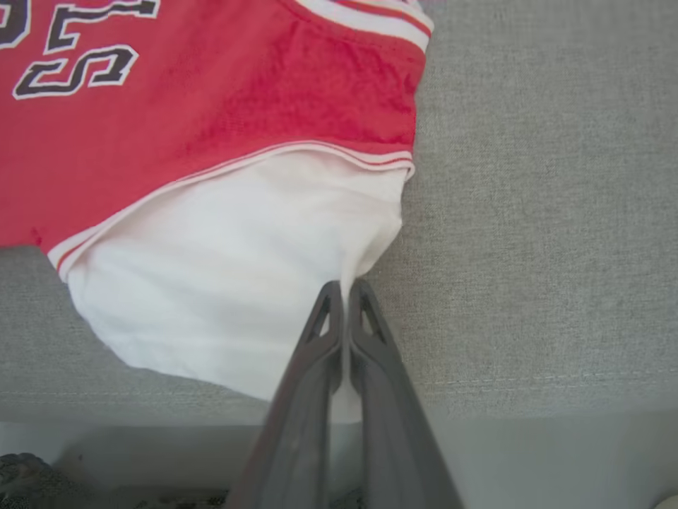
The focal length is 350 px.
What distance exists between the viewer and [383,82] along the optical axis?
17.3cm

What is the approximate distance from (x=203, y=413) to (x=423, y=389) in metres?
0.112

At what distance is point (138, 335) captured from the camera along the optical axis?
0.151 metres

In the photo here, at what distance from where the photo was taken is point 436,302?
6.47 inches

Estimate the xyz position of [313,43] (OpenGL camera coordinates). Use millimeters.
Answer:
(-12, 105, -177)

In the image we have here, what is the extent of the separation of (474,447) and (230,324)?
137mm

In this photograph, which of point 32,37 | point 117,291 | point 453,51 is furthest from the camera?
point 32,37

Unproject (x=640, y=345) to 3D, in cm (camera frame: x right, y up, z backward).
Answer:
(15.1, -4.5, -15.6)

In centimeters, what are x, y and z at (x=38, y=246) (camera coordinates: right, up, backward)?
(-15.0, 0.4, -17.5)

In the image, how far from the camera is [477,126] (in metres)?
0.169

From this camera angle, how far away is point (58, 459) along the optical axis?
0.583 ft

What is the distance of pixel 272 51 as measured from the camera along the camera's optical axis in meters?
0.177

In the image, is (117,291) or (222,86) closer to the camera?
(117,291)

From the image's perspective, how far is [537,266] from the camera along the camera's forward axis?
16.1 cm

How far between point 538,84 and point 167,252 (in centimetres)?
19.4

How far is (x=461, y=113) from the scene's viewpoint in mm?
170

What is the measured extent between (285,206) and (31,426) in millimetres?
186

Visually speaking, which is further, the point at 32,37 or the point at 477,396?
the point at 32,37

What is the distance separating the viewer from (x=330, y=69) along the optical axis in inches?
6.92

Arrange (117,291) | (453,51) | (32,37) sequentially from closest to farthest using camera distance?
1. (117,291)
2. (453,51)
3. (32,37)

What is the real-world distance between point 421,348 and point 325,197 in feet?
0.282

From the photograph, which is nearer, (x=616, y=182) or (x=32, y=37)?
(x=616, y=182)

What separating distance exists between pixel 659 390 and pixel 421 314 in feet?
0.427
